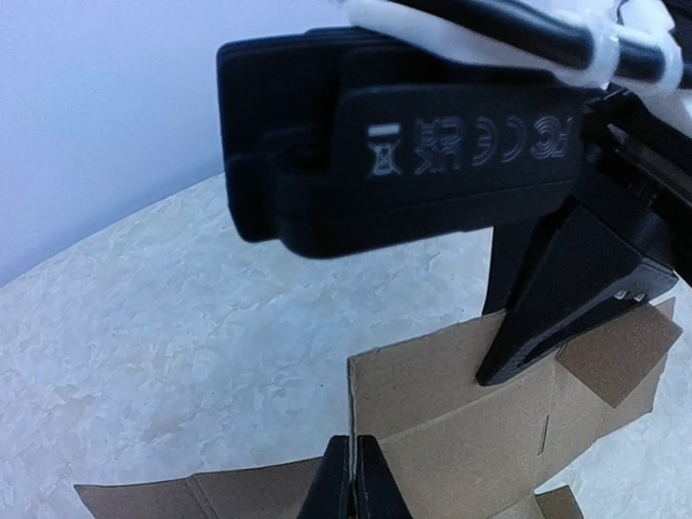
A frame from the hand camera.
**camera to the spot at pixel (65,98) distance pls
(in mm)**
The camera is 297 mm from the spot at pixel (65,98).

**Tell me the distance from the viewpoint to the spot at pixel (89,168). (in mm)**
Looks like 360 mm.

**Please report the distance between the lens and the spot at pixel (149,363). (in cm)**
Around 27.7 cm.

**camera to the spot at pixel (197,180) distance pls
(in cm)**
Maybe 46.2 cm.

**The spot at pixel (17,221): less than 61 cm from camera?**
Yes.

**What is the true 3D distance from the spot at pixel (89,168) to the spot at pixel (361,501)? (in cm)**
My estimate is 44.6 cm.

